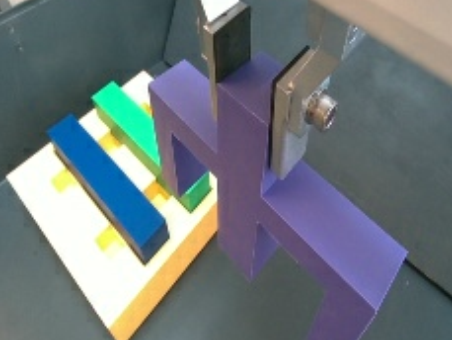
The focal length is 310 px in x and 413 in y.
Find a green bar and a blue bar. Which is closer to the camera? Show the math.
Green bar: at (127, 121), depth ≈ 41.5 cm
Blue bar: at (133, 216), depth ≈ 34.4 cm
Compare the depths: 34.4 < 41.5
Answer: blue bar
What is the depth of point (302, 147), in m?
0.14
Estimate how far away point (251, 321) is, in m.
0.38
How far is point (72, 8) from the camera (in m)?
0.47
